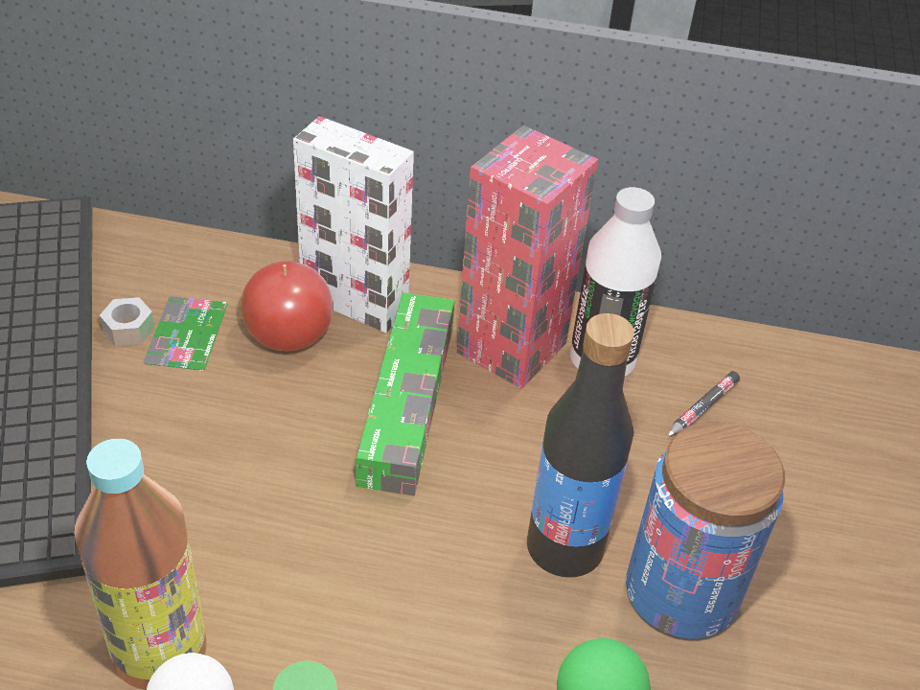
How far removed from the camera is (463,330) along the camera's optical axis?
1011mm

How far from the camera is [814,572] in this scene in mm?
892

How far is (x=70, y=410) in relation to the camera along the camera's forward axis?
94.1cm

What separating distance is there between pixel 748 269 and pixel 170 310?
707 millimetres

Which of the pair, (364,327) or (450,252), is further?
(450,252)

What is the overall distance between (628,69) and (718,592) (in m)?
0.649

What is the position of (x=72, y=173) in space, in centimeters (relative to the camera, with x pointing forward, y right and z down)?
(151.2, -50.1, -22.1)

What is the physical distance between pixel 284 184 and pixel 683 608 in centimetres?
83.6

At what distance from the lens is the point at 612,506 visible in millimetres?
832

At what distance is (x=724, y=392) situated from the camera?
101.1 cm

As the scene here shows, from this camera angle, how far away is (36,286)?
104.5 cm

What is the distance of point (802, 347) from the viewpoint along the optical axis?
1.066 m

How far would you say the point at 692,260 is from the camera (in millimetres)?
1413

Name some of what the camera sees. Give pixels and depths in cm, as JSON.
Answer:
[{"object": "pen", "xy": [705, 402], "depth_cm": 99.6}, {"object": "nut", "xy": [126, 313], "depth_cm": 103.4}]

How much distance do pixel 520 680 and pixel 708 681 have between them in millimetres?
133

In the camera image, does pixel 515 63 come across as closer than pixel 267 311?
No

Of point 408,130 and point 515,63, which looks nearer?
point 515,63

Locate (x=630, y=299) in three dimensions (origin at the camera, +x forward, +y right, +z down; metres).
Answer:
(0.954, 0.139, -0.037)
